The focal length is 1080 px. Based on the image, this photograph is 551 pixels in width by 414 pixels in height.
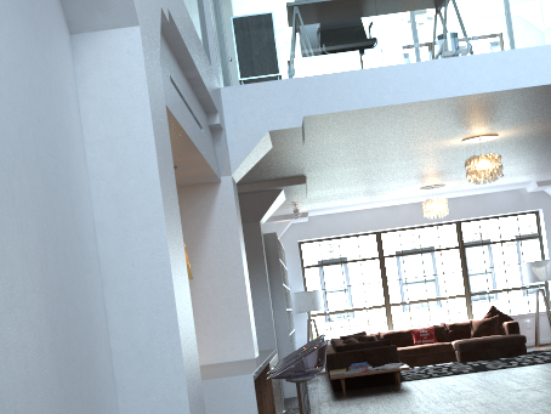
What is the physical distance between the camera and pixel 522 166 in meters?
16.6

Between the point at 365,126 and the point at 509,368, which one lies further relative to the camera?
the point at 509,368

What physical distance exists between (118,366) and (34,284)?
1186 millimetres

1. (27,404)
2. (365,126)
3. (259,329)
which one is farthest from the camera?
(259,329)

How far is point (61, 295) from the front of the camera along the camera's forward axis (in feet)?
12.6

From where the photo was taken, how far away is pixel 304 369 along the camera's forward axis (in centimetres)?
725

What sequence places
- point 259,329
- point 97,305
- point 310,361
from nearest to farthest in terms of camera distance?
point 97,305 < point 310,361 < point 259,329

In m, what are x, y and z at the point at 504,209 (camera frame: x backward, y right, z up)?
(-20.46, 4.36, -0.05)

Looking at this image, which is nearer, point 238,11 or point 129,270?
point 129,270

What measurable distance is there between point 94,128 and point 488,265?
55.1 ft

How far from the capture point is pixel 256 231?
49.4 feet

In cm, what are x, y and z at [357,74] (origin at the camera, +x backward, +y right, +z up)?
(-995, 75, 120)

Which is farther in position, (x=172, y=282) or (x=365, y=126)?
(x=365, y=126)

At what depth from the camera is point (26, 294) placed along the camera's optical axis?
337cm

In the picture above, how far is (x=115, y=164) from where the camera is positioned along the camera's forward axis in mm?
4674

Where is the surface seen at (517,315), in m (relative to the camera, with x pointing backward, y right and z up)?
(-20.23, 4.60, -2.05)

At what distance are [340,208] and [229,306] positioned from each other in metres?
10.0

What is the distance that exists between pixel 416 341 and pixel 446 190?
108 inches

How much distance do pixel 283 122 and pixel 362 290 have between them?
36.7ft

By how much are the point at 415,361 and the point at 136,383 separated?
1444 cm

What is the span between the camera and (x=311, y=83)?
32.7 ft

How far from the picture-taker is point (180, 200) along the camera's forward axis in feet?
32.5

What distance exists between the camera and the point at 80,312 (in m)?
4.11
